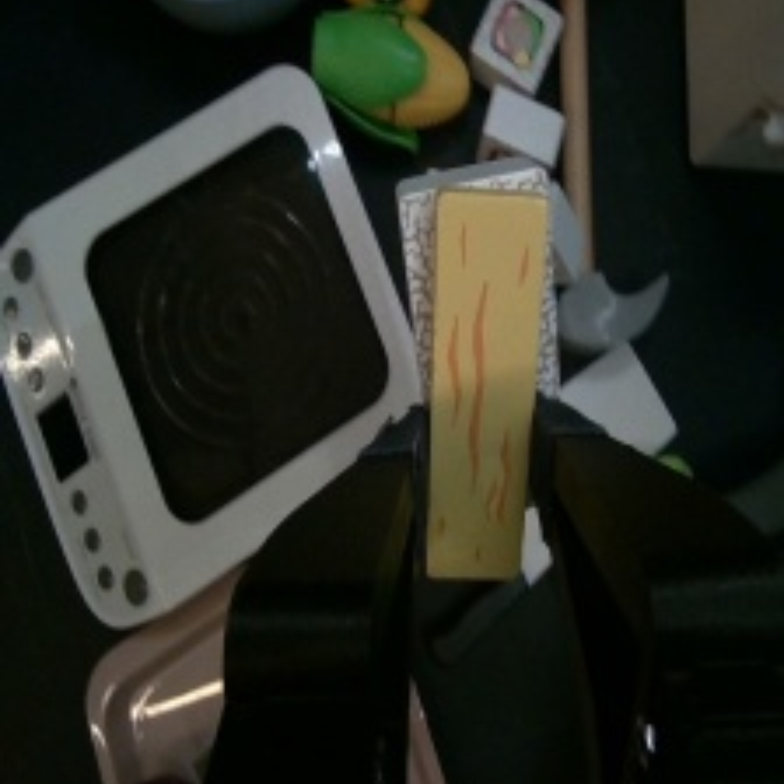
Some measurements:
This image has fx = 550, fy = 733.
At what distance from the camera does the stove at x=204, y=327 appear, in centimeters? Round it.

Roughly 27 cm from the viewpoint.

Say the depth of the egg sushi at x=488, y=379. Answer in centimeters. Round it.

13 cm from the camera.

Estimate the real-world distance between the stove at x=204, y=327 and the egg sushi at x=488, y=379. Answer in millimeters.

Around 195 mm, point to point.

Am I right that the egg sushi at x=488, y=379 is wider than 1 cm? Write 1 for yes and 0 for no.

1

